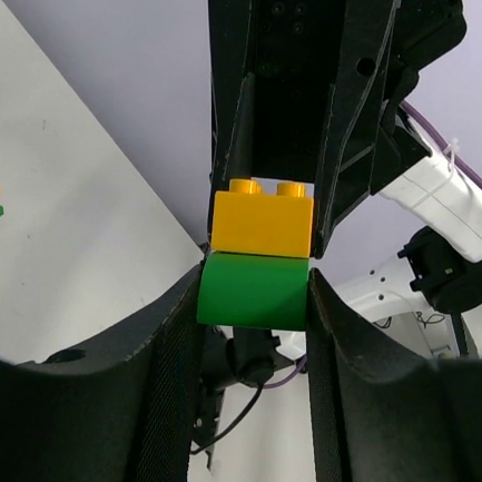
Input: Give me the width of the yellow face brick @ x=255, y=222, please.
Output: Approx. 1.9 centimetres
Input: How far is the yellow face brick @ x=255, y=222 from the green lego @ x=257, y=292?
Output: Approx. 2.3 centimetres
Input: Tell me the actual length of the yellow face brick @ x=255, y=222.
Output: Approx. 3.1 centimetres
